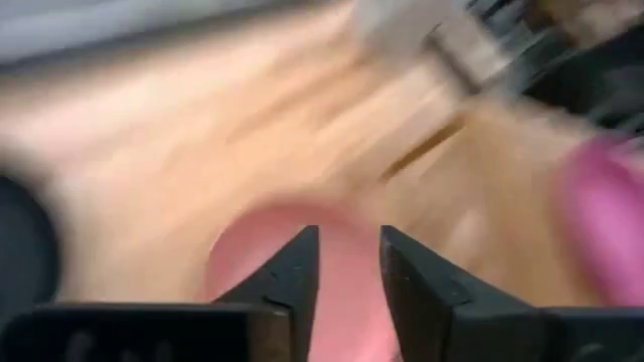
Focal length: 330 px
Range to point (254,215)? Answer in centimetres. 33.6 centimetres
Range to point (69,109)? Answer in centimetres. 29.7 centimetres
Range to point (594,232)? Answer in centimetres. 26.9 centimetres
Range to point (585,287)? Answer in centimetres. 24.1 centimetres
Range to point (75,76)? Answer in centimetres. 31.0 centimetres
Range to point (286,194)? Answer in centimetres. 36.2 centimetres
